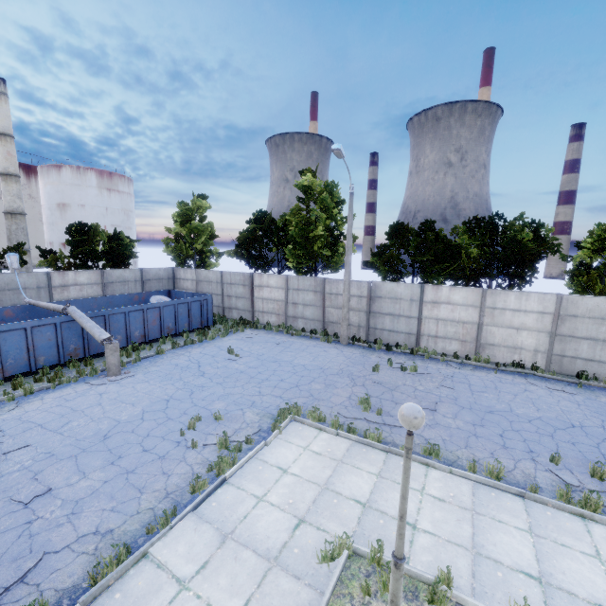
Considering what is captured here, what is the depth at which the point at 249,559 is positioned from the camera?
5.26m

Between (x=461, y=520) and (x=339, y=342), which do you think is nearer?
(x=461, y=520)

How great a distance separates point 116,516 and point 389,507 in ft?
18.2

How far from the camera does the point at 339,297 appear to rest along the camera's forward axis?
61.5 feet

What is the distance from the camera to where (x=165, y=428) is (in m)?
9.02

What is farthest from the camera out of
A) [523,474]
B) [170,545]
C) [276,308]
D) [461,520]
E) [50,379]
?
[276,308]

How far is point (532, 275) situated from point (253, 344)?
16.8m

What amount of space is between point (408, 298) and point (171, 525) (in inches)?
577

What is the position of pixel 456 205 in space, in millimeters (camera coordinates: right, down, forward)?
(40435, -25505, 79625)

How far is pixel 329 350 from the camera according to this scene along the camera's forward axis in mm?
16625

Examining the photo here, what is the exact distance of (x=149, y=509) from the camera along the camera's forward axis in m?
6.20

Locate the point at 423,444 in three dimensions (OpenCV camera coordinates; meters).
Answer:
(3.42, 4.01, 8.58)

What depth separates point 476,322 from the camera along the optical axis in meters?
15.4

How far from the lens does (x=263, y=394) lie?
11344 mm

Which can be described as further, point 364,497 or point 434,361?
point 434,361

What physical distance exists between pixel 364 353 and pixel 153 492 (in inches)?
463

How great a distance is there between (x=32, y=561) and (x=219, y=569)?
10.2 feet

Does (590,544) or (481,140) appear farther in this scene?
(481,140)

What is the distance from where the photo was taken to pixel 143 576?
16.2 ft

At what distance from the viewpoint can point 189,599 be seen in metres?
4.62

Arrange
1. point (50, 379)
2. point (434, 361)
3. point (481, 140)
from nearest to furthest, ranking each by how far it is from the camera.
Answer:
1. point (50, 379)
2. point (434, 361)
3. point (481, 140)

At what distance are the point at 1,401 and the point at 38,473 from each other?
5204 millimetres

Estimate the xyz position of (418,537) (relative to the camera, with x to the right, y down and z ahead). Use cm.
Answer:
(220, 445, 575)
